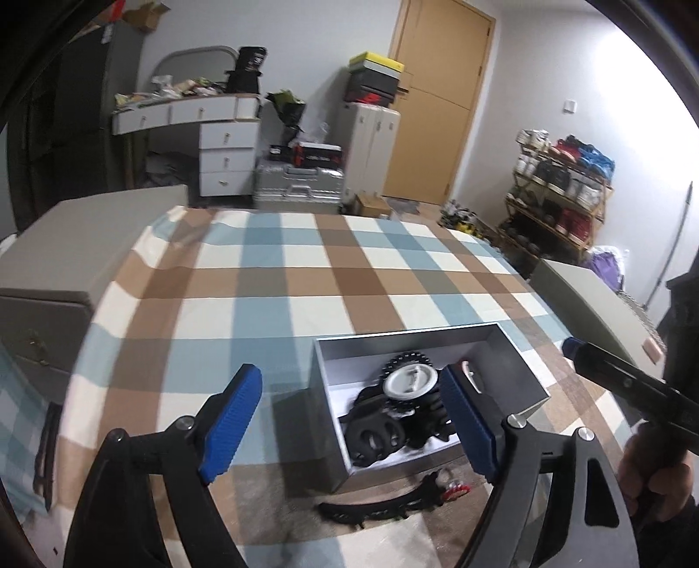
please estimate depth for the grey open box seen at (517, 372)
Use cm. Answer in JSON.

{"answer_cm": 21.0}

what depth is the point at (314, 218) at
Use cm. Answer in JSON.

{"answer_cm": 50.1}

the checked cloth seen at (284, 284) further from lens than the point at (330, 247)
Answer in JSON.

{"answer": false}

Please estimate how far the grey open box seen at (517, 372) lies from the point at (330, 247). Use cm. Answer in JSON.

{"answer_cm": 32.1}

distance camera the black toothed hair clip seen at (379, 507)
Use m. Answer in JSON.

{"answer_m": 0.140}

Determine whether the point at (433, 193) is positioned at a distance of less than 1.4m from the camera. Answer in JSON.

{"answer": false}

